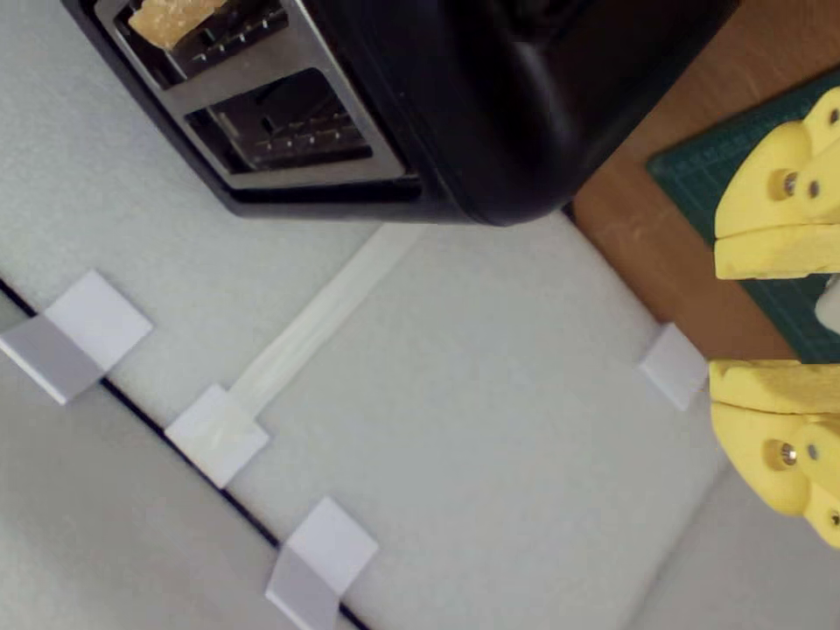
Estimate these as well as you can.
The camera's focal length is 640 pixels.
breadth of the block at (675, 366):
3 in
